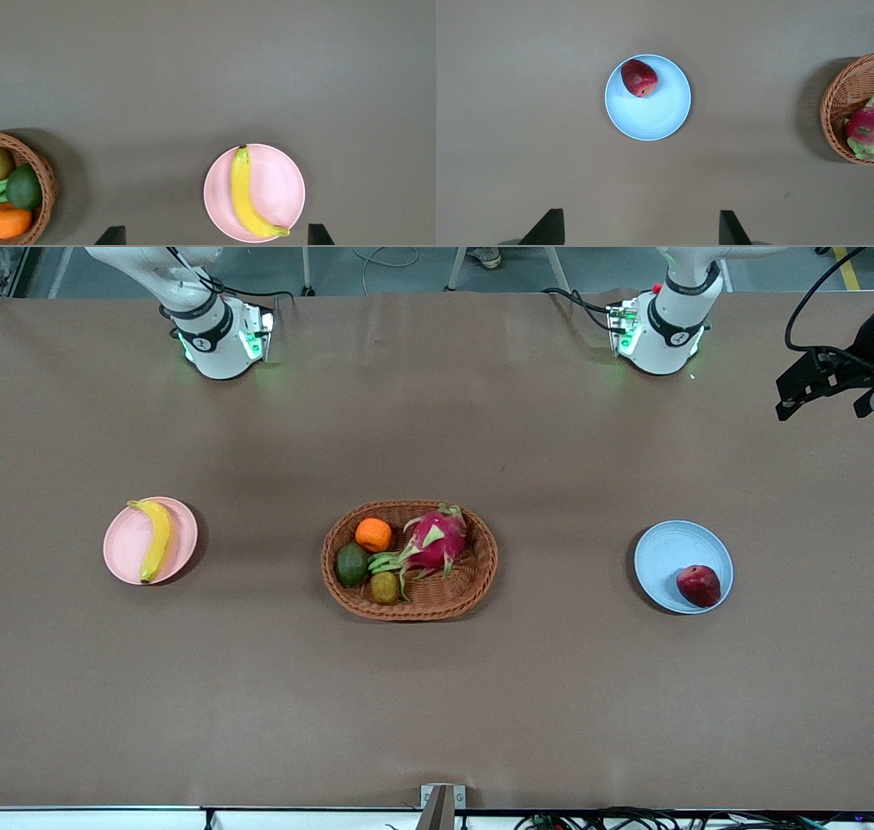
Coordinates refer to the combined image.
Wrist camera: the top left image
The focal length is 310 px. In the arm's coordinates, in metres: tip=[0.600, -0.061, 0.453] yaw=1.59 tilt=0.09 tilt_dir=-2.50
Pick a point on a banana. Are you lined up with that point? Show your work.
Banana: at (248, 201)
Spot straight below the gripper: (242, 138)
Gap right in the image ≈ 0.011 m
Gap up in the image ≈ -0.122 m
Image right, in the arm's axes = (cos(yaw), sin(yaw)) = (cos(1.59), sin(1.59)) = (-0.019, 1.000)
Image up, in the arm's axes = (-sin(yaw), cos(yaw)) = (-1.000, -0.019)
Move = gap right * image right + gap up * image up = 0.011 * (-0.019, 1.000) + (-0.122) * (-1.000, -0.019) = (0.122, 0.013) m
Goal = tip + move = (0.600, -0.061) + (0.122, 0.013) = (0.722, -0.048) m
Distance to move = sqrt(0.122^2 + 0.013^2) = 0.123 m
Lined up (within 0.02 m)? 0.123 >= 0.02, so no
